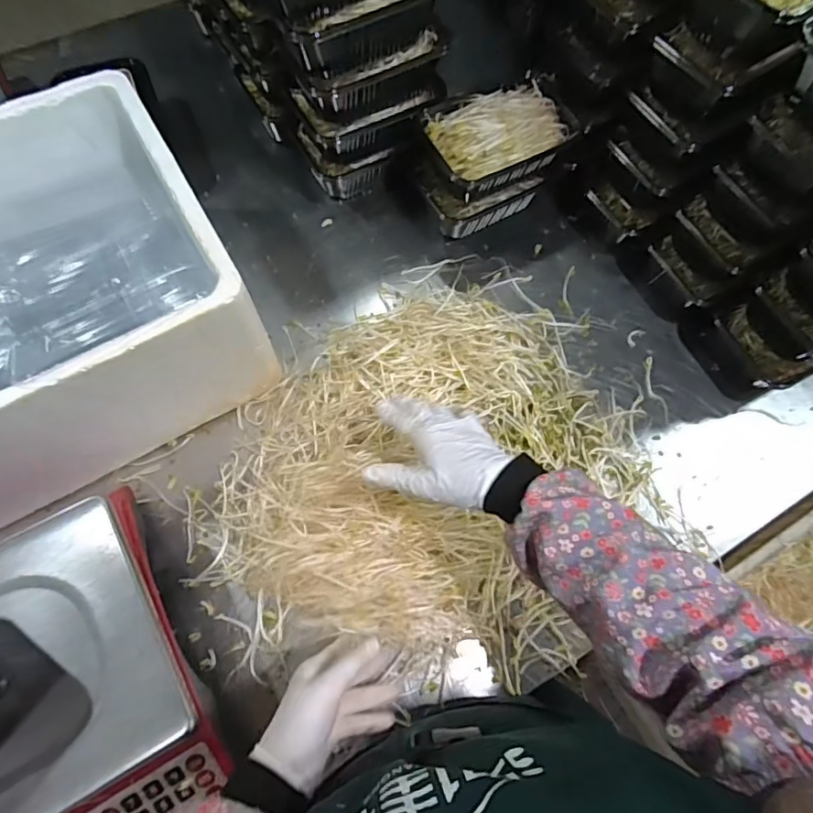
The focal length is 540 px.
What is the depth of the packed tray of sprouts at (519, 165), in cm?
67.1
